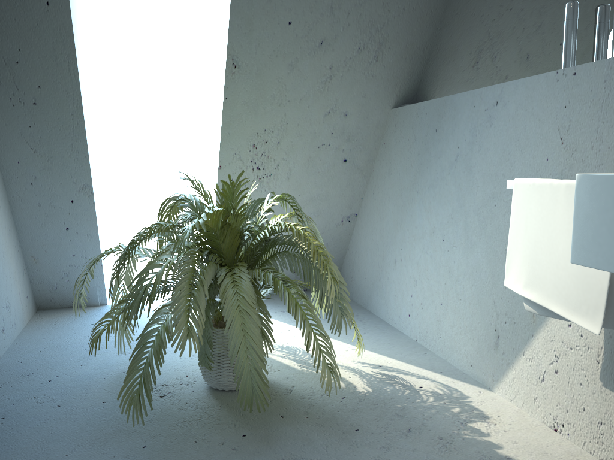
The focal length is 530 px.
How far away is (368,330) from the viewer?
9.70 feet

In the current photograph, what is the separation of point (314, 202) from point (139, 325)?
127cm

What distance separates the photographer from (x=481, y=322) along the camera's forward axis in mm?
2220

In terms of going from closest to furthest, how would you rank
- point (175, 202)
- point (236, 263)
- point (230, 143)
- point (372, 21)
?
1. point (236, 263)
2. point (175, 202)
3. point (372, 21)
4. point (230, 143)

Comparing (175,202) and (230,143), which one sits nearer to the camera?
(175,202)

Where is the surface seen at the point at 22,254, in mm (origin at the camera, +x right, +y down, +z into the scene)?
(-1636, 140, 3058)

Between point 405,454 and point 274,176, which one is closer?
point 405,454

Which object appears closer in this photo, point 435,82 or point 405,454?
point 405,454

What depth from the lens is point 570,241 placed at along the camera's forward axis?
146 centimetres

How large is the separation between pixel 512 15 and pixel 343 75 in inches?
34.5

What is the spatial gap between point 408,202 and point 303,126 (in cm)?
70

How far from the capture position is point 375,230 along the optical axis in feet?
10.6

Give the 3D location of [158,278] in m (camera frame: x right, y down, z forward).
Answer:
(-0.52, 0.17, 1.85)

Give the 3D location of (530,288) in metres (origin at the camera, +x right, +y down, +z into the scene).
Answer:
(0.68, 0.18, 1.62)

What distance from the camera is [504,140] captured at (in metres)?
2.04

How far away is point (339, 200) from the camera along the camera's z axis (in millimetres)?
3350

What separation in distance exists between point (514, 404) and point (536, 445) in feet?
0.98

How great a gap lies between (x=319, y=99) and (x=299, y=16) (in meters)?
0.46

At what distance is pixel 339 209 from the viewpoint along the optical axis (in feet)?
11.2

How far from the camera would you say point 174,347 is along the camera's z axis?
269 cm

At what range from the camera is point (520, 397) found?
2.00m

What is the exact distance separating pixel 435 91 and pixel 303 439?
1.84 metres

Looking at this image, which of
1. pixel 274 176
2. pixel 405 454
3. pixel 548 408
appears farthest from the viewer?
pixel 274 176
